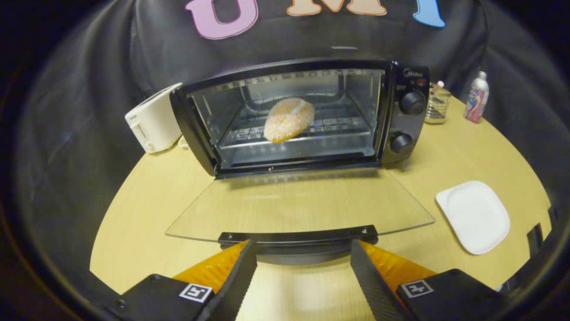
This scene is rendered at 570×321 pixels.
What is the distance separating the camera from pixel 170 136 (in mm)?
462

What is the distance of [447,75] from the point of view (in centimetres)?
52.0

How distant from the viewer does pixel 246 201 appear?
0.289 metres

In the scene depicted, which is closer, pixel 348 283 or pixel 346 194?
pixel 348 283

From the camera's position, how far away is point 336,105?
406 millimetres

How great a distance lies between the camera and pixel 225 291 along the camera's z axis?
69mm

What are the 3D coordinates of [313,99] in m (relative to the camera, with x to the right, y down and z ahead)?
(0.062, -0.164, 0.424)

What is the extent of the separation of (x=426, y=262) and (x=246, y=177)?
314mm

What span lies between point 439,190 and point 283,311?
11.78 inches

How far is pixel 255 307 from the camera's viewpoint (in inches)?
6.31

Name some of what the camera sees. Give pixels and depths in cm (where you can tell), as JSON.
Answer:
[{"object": "white toaster", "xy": [154, 117], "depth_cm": 39.9}, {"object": "black toaster oven", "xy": [400, 121], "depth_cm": 21.5}, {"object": "glass jar", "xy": [438, 104]}, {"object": "table", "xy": [148, 210], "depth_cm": 31.0}, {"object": "empty white plate", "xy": [474, 215]}, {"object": "round orange bun", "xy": [288, 119], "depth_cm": 24.8}]

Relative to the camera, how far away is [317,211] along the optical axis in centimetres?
25.1

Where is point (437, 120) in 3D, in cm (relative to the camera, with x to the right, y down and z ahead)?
(36.5, -12.1, 35.1)

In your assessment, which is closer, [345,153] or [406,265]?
[406,265]

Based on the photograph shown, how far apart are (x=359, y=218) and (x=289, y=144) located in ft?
0.531

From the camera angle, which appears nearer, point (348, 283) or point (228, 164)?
point (348, 283)

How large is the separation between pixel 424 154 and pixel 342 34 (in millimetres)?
540

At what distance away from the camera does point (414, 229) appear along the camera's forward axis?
0.193m
